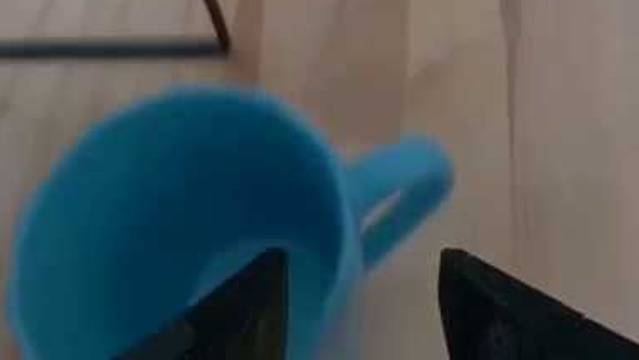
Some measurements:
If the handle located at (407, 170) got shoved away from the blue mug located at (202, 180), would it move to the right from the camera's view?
yes

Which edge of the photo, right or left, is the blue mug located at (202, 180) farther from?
right

